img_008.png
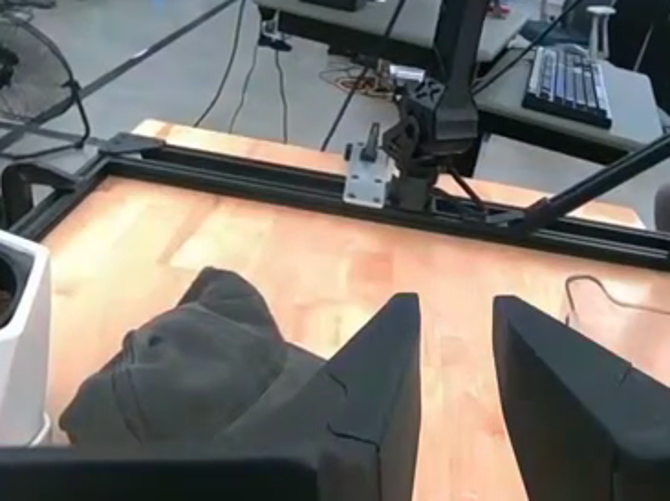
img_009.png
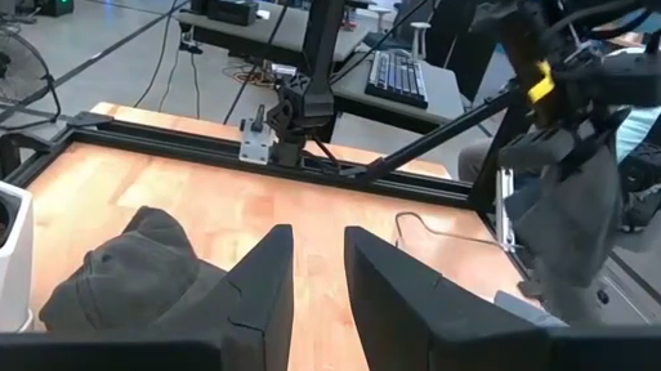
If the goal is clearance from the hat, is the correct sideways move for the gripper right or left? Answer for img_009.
Right
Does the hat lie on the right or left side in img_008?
Left
